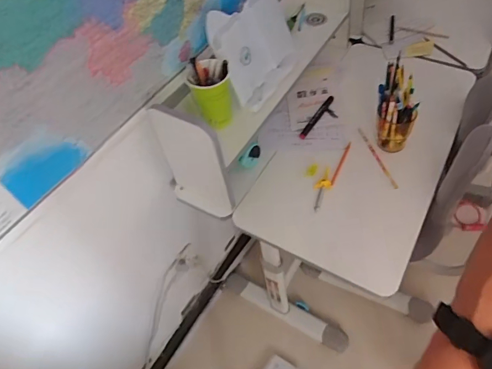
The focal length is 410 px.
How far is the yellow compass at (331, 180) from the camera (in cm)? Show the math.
Edge pixels: (351, 143), (314, 203)
Actual span ≈ 15.5 cm
Span in the image = sqrt((351 - 314)^2 + (203 - 143)^2) = 70 px
Depth = focal length * actual span / span in the image = 410 * 15.5 / 70 = 90.8 cm
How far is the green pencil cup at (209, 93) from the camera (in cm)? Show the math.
Edge pixels: (206, 59), (215, 129)
Actual span ≈ 13.9 cm
Span in the image = sqrt((215 - 206)^2 + (129 - 59)^2) = 71 px
Depth = focal length * actual span / span in the image = 410 * 13.9 / 71 = 80.3 cm
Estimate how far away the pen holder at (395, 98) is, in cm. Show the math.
Edge pixels: (400, 55), (394, 152)
Actual span ≈ 20.7 cm
Span in the image = sqrt((400 - 394)^2 + (152 - 55)^2) = 97 px
Depth = focal length * actual span / span in the image = 410 * 20.7 / 97 = 87.5 cm
